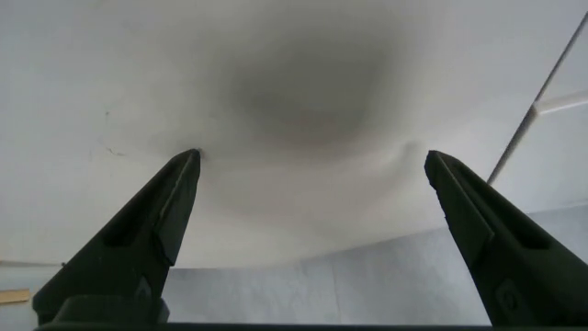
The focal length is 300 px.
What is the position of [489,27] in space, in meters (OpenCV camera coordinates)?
(0.075, -0.052, 0.112)

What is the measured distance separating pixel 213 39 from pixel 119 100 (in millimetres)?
52

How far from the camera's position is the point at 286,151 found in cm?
17.8

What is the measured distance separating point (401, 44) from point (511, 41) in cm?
4.7

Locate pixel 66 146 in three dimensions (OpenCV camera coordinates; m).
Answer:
(-0.113, -0.009, 0.149)

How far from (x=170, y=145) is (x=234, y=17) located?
0.286 feet

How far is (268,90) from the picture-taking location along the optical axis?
0.13m

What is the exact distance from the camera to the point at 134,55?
0.10 m

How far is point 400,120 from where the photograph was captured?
0.17 meters

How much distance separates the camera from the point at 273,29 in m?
0.10

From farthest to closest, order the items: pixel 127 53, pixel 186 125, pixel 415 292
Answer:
pixel 415 292 > pixel 186 125 > pixel 127 53

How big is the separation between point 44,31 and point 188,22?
0.143ft

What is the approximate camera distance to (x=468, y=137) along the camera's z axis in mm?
193

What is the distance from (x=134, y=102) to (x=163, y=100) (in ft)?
0.04

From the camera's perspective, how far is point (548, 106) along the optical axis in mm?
167

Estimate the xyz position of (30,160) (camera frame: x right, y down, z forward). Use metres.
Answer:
(-0.138, -0.003, 0.157)

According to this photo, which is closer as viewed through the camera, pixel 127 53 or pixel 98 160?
pixel 127 53

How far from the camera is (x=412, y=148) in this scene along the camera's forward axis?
19.6 centimetres

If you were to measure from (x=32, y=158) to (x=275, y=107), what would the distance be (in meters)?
0.13

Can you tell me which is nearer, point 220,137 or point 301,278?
point 220,137

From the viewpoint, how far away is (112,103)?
0.12m

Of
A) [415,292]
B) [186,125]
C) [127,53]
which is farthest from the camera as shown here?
[415,292]

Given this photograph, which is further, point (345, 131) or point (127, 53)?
point (345, 131)
